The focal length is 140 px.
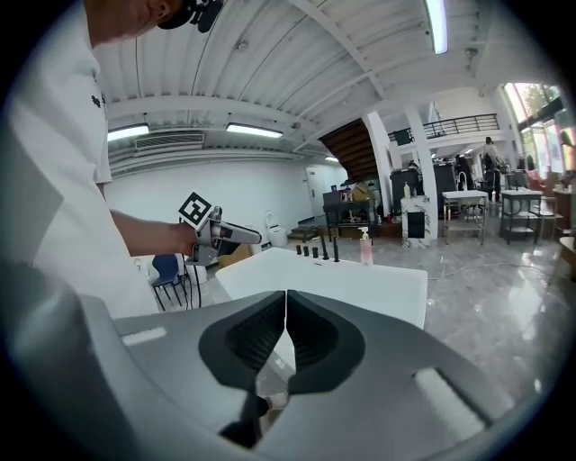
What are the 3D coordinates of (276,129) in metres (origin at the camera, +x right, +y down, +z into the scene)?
(-0.272, -2.263, 2.813)

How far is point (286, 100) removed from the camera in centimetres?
191.4

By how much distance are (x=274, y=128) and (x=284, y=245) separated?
2935 millimetres

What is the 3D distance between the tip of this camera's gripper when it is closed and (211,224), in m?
0.23

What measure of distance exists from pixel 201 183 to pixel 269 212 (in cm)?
193.0

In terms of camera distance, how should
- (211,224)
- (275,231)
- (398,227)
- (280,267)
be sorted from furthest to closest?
1. (275,231)
2. (398,227)
3. (280,267)
4. (211,224)

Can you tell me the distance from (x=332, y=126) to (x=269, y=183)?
2290 mm

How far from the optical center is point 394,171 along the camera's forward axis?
2212 mm

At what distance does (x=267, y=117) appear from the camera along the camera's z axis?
2.11 m

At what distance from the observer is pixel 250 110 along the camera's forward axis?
182.9 cm

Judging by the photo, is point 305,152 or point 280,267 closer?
point 280,267

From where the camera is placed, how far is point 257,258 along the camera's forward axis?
4.606ft

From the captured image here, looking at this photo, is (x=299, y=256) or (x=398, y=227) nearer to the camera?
(x=299, y=256)

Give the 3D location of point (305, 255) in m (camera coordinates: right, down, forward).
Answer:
(0.154, 0.267, 1.194)

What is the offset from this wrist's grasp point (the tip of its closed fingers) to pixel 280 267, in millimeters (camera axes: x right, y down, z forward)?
(-60, 301, 997)

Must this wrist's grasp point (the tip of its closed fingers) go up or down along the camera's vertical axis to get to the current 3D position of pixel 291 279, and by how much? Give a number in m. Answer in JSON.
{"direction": "down", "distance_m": 0.317}

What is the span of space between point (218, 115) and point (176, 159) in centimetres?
123.8

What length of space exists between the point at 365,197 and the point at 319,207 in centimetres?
279.1

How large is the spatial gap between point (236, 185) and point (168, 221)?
180.2 centimetres

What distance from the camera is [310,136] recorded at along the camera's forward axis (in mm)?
3090

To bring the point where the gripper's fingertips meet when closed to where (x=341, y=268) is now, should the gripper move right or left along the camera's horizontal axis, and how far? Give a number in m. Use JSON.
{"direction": "right", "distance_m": 0.374}

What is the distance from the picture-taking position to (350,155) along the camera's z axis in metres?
3.71

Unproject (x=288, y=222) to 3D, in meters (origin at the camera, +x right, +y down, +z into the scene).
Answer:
(0.003, -0.082, 4.380)

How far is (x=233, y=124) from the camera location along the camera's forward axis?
71.97 inches

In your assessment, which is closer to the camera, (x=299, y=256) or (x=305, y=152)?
(x=299, y=256)

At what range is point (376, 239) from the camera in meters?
2.49

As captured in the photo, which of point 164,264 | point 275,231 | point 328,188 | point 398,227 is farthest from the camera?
point 328,188
